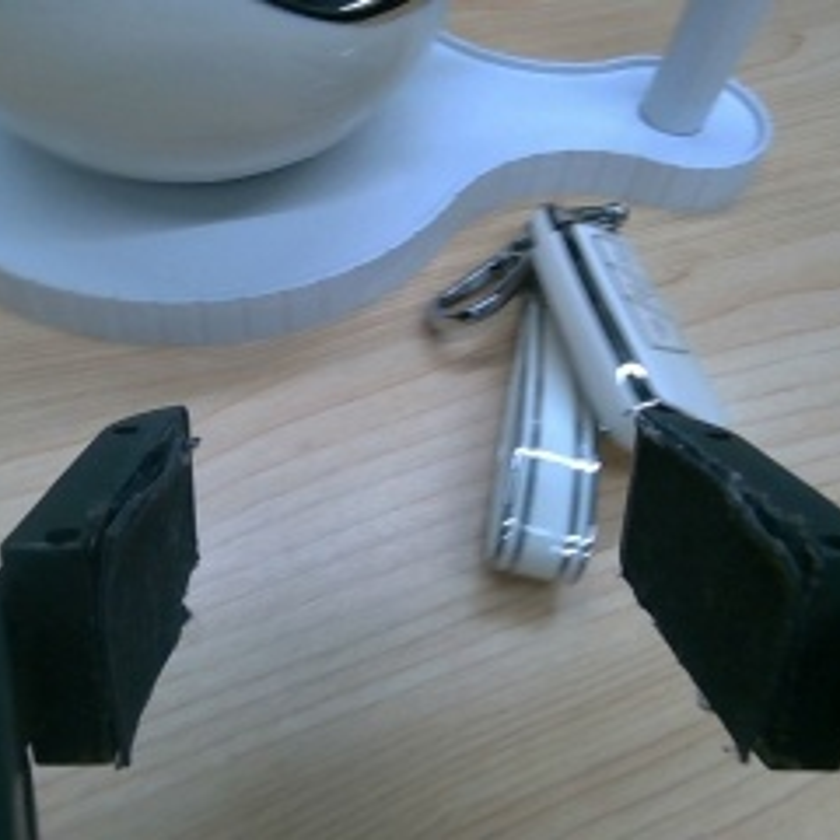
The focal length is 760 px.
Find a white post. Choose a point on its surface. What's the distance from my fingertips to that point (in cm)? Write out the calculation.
Where the fingertips would meet: at (408, 463), depth ~ 11.2 cm
White post: at (670, 96), depth ~ 22.0 cm
Forward = object depth - fingertip depth = 22.0 - 11.2 = 10.8 cm
Right of the fingertips ~ 8.7 cm
Down from the fingertips ~ -10.1 cm
Straight-line distance = sqrt(forward**2 + right**2 + down**2) = sqrt(10.8**2 + 8.7**2 + (-10.1)**2) = 17.2 cm
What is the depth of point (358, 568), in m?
0.157
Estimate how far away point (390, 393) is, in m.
0.183
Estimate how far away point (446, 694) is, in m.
0.144
